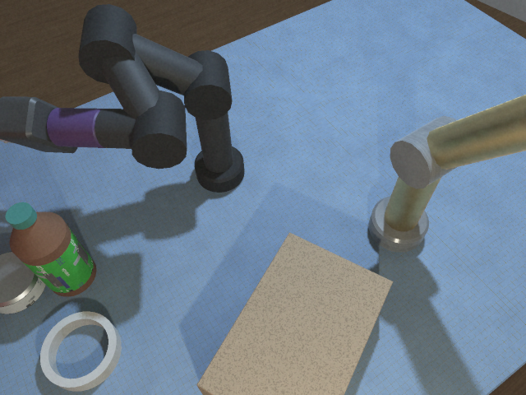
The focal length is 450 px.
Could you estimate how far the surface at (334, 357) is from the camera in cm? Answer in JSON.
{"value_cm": 50.9}
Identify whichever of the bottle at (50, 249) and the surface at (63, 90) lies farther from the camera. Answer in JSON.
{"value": "surface at (63, 90)"}
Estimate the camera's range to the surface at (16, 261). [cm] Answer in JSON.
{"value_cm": 63.9}
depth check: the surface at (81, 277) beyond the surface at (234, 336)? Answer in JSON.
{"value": true}
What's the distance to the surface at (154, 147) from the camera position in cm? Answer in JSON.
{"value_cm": 50.2}
